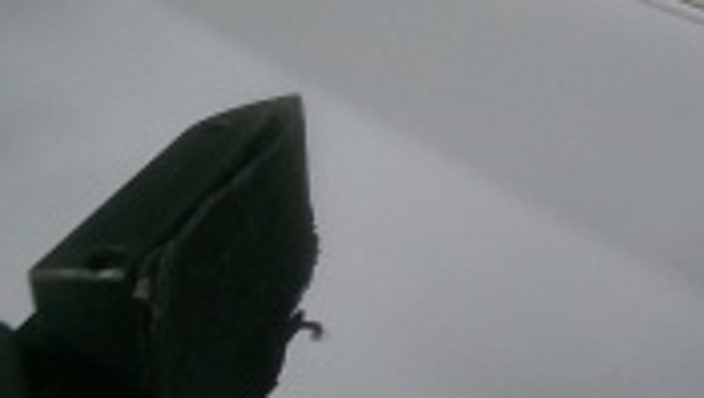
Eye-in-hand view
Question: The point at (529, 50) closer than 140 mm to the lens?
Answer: No

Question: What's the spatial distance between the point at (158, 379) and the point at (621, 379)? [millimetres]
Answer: 145 mm

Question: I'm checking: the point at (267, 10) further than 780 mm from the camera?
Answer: No

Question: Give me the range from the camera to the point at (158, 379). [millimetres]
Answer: 71 mm

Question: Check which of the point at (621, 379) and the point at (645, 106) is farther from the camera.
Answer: The point at (645, 106)

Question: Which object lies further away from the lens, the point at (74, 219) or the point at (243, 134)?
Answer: The point at (74, 219)

